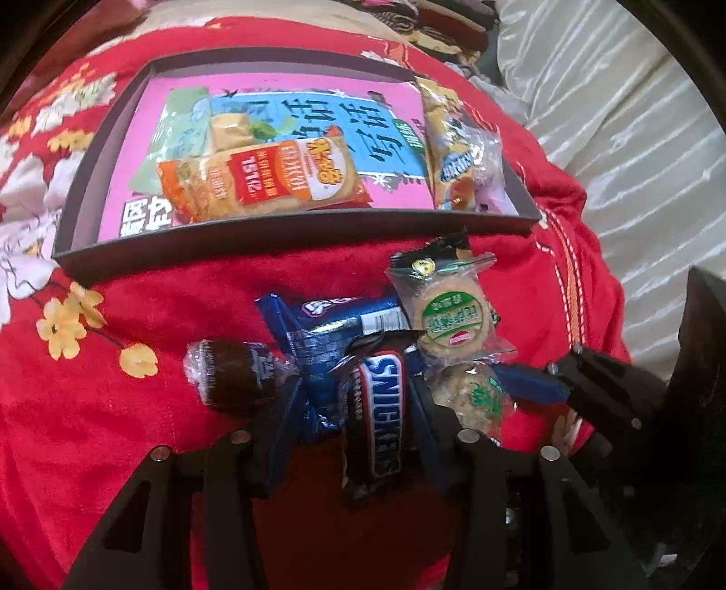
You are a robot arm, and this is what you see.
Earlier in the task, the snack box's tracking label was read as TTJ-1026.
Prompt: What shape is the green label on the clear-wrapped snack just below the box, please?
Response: The green label is round.

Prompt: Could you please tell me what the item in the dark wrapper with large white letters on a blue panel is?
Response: A Snickers bar

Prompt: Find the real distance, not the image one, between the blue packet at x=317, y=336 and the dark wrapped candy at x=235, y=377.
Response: 1.3 inches

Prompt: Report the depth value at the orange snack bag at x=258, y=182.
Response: 4.2 inches

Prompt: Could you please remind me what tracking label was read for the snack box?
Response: The tracking label was read as TTJ-1026.

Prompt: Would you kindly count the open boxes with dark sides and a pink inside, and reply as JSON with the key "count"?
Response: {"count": 1}

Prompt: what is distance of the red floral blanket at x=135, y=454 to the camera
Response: 2.8 inches

